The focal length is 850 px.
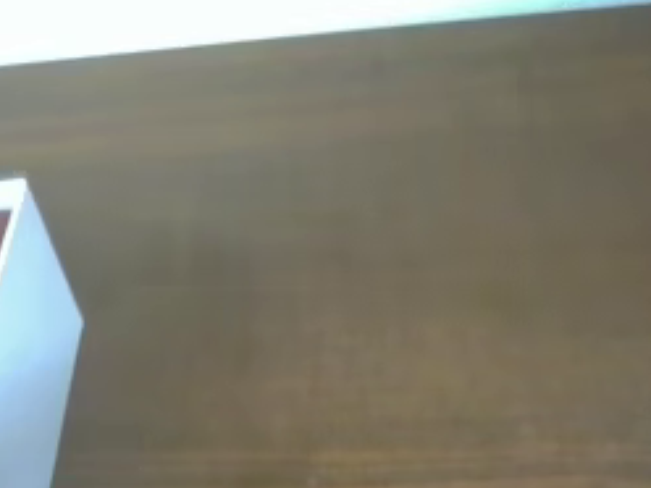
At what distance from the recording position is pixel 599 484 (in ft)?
1.127

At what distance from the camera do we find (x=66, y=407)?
1.306 feet

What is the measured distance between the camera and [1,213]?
1.271ft

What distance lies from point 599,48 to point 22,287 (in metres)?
0.432

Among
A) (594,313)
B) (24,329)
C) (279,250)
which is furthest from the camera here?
(279,250)

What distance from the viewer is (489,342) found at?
16.05 inches

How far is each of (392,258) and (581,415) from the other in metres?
0.135

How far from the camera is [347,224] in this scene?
0.484 m

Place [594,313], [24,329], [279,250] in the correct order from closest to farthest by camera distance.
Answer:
1. [24,329]
2. [594,313]
3. [279,250]

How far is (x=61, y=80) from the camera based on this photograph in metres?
0.648

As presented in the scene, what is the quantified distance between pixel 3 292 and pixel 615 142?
1.191ft

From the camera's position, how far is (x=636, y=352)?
394 mm

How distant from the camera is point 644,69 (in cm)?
58.0

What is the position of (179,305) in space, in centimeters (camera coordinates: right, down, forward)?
(-7.7, 3.3, 44.6)

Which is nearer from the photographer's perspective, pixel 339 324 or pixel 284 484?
pixel 284 484

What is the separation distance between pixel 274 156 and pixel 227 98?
8.4cm

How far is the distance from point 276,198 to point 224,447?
18.1 centimetres

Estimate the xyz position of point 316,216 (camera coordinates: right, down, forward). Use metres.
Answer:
(-0.006, -0.015, 0.493)

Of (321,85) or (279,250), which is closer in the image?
(279,250)

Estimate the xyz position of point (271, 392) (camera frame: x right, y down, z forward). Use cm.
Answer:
(-2.5, 7.0, 39.5)

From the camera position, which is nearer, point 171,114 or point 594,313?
point 594,313

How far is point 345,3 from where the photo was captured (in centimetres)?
65.3

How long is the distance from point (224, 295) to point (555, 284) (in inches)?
6.70
